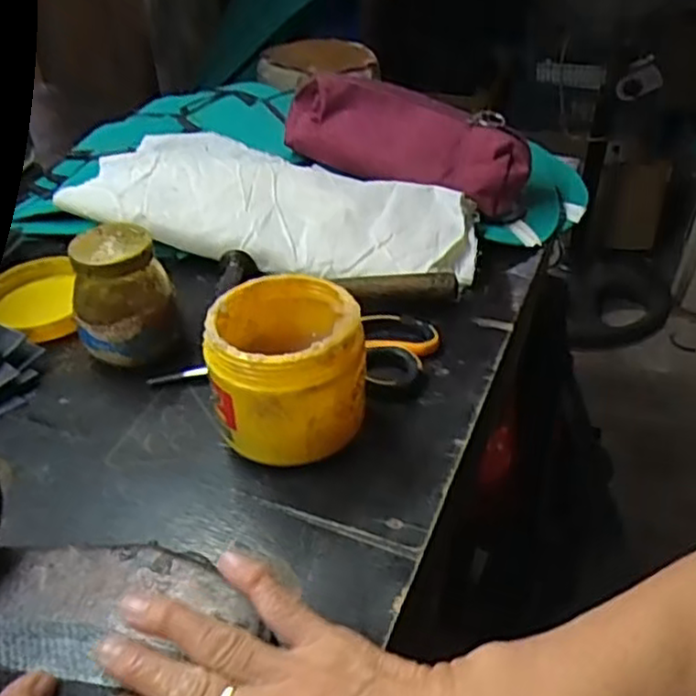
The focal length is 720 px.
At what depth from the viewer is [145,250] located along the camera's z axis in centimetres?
48.2

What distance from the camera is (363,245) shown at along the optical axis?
596 mm

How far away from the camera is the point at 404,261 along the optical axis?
1.915ft

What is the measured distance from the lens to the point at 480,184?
2.058 feet

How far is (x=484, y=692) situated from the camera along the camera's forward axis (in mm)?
259

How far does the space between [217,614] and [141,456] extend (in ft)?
0.473

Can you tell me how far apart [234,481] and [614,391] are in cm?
130.7

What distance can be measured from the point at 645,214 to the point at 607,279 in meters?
0.219

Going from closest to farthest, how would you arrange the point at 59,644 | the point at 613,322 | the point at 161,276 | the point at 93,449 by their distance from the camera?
the point at 59,644 → the point at 93,449 → the point at 161,276 → the point at 613,322

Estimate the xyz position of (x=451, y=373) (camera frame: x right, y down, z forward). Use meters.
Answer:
(0.073, 0.018, 0.510)

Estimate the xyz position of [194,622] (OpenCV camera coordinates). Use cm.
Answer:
(-6.3, 11.2, 29.4)

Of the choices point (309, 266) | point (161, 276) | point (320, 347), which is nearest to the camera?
point (320, 347)

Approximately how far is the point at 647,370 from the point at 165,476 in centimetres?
141.6

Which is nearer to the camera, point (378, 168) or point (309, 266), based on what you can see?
point (309, 266)

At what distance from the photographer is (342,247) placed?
0.593m

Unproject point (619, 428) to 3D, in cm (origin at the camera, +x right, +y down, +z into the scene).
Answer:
(55.6, 16.4, 147.4)

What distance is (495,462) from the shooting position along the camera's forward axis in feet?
2.826

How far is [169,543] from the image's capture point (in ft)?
1.310

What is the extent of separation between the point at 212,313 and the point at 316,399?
8.1cm

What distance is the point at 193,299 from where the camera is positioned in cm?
62.5

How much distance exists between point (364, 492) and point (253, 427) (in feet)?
0.248

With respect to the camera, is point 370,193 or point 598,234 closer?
point 370,193

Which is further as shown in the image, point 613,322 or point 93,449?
point 613,322
